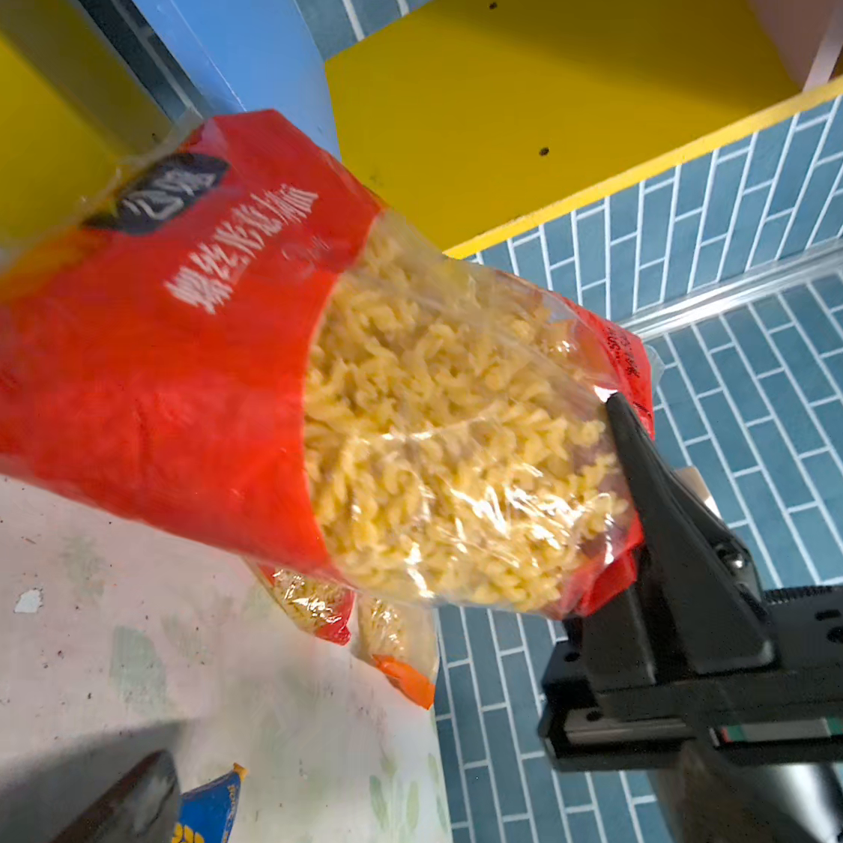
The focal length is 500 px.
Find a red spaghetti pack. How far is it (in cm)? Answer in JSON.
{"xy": [234, 364], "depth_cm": 11.6}
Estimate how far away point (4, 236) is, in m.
0.246
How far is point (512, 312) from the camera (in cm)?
16.2
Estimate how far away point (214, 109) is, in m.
0.212
